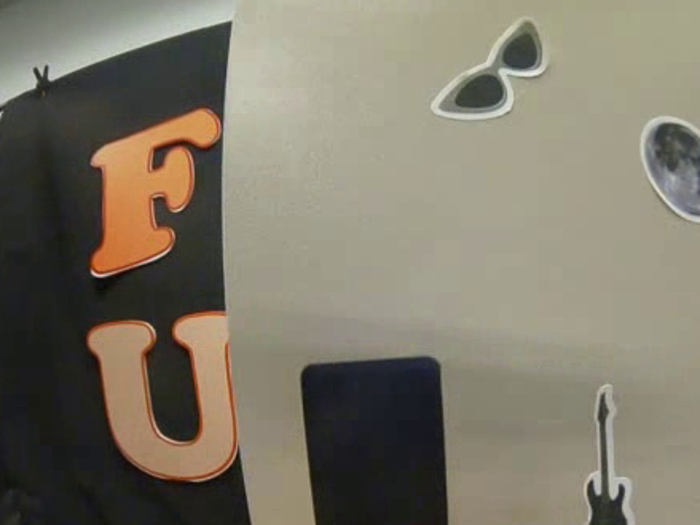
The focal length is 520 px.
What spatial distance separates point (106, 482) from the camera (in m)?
0.844

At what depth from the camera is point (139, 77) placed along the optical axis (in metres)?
0.975

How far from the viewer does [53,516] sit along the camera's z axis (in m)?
0.810

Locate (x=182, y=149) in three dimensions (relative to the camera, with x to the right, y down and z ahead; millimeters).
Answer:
(-297, -244, 890)

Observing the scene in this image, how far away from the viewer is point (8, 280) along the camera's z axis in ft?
3.009

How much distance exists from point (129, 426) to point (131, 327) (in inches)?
7.99

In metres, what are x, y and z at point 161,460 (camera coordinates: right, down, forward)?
(-0.341, 0.378, 0.814)

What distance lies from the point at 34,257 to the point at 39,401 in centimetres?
32.6

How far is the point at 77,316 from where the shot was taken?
0.898 meters

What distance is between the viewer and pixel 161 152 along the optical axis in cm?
90.0

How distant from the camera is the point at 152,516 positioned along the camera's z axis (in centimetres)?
81.2

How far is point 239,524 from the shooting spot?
77.1 centimetres

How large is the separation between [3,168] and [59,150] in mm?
166

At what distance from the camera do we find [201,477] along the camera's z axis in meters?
0.792

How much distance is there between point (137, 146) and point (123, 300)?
1.093 feet

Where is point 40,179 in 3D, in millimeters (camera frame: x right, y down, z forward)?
(-660, -244, 979)
